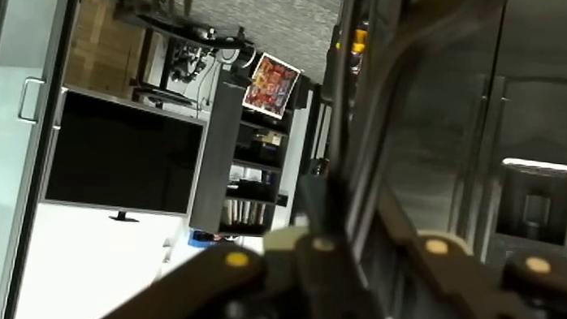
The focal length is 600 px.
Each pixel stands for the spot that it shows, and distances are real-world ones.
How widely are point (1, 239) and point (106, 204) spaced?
0.709 m

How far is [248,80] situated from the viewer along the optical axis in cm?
467.6

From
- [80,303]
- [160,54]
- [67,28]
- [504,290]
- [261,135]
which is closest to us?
[504,290]

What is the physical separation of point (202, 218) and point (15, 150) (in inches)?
58.30

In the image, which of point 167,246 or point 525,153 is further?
point 167,246

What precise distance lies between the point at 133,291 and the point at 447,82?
2.838m

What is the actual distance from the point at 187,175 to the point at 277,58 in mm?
1220

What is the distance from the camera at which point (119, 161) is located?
3887mm

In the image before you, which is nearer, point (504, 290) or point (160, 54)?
point (504, 290)

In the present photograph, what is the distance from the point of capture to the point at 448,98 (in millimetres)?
2068

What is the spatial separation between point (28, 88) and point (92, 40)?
1.997 feet

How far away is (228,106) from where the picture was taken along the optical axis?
14.916ft

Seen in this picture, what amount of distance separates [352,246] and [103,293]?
405.1 centimetres

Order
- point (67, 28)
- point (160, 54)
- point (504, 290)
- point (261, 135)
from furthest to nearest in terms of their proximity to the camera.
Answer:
1. point (261, 135)
2. point (160, 54)
3. point (67, 28)
4. point (504, 290)

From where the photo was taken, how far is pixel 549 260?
0.124 metres

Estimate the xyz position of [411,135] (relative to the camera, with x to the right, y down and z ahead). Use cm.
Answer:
(44.0, -8.5, 210.6)

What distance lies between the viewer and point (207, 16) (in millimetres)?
4087

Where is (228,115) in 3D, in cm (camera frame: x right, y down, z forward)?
(-42.5, -33.8, 455.0)

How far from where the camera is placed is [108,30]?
13.062 feet

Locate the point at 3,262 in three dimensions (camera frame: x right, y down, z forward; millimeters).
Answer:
(-1510, 557, 3121)

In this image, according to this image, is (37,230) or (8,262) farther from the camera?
(37,230)

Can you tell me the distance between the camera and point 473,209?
1.958m

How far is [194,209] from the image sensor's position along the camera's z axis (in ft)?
14.300
